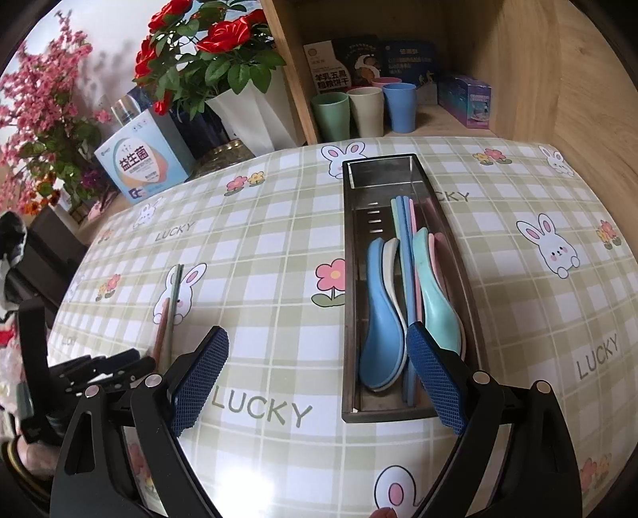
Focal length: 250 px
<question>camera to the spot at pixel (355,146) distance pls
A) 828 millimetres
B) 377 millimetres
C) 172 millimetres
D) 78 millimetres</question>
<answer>B</answer>
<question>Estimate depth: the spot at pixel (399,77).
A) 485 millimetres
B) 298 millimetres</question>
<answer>A</answer>
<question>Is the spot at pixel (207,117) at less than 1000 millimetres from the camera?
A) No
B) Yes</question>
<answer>B</answer>
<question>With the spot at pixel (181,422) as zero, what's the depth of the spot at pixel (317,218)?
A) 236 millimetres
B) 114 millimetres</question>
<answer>A</answer>
